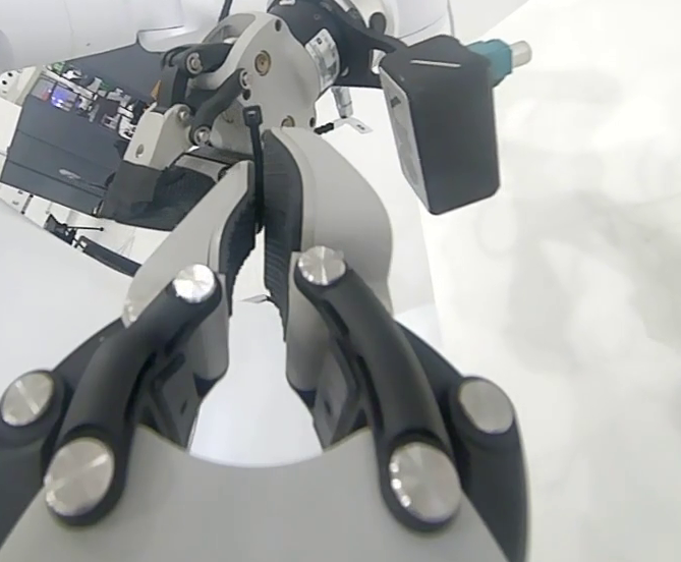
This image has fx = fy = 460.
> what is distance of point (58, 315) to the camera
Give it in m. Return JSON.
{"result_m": 0.316}
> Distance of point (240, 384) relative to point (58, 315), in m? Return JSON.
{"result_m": 0.175}
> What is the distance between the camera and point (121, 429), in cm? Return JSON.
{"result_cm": 6.7}
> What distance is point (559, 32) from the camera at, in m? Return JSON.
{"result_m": 0.488}
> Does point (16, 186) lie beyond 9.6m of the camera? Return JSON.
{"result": false}
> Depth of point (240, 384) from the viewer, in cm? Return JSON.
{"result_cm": 43.6}
